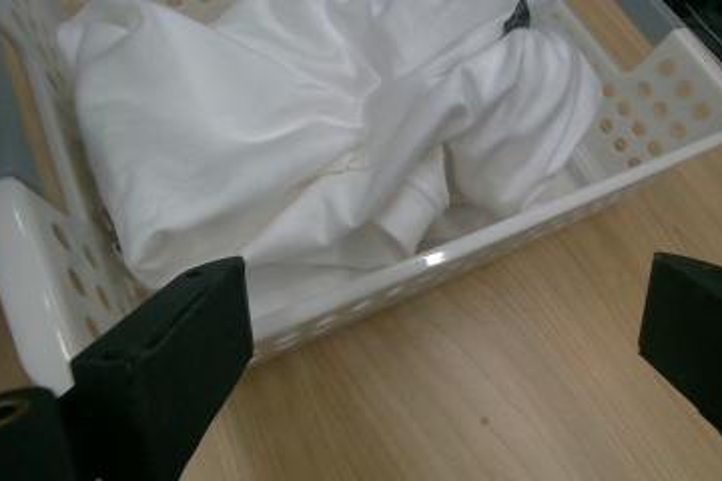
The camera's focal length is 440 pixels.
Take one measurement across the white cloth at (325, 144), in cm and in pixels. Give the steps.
Physical span: about 17.3 cm
Opposite edges: (87, 144), (574, 144)
Span in the image = 574 - 87 = 487 px
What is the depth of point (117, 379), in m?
0.050
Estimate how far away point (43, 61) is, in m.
0.175
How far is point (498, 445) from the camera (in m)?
0.197
